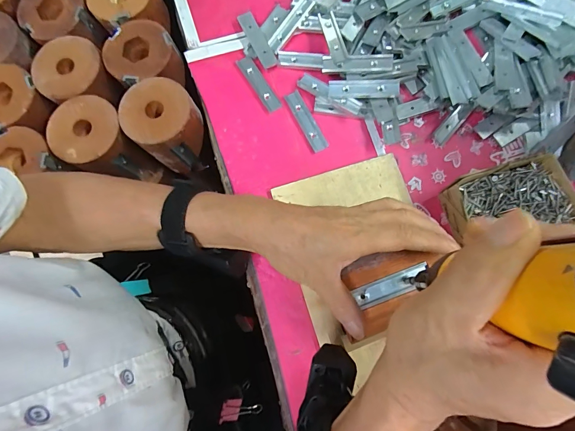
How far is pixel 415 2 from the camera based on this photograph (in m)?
0.395

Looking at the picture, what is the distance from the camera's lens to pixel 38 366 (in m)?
0.206

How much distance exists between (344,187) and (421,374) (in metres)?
0.246

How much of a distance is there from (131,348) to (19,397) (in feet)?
0.291

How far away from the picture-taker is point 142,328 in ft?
0.988

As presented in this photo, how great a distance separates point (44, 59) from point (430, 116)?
449 millimetres

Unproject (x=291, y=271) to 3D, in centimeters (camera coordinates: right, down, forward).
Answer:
(0.4, 4.5, 26.8)

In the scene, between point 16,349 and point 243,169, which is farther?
point 243,169

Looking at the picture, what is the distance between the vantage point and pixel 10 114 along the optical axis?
39.2 cm

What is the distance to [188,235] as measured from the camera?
0.284m

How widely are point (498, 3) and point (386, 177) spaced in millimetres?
244

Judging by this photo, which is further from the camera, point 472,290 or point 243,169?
point 243,169

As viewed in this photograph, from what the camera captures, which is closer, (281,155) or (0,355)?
(0,355)

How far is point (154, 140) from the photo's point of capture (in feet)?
1.198

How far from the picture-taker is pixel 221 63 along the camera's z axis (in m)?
0.415

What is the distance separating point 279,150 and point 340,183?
3.19 inches

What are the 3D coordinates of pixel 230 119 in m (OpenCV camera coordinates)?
(-0.066, -0.113, 0.398)

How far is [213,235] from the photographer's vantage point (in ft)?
0.928

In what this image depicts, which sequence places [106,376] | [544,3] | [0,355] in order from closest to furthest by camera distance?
1. [0,355]
2. [106,376]
3. [544,3]

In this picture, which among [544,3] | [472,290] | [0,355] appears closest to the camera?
[472,290]

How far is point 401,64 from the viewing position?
1.220ft

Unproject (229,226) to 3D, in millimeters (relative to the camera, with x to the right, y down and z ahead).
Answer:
(-45, 9, 270)

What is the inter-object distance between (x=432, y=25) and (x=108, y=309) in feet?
1.468
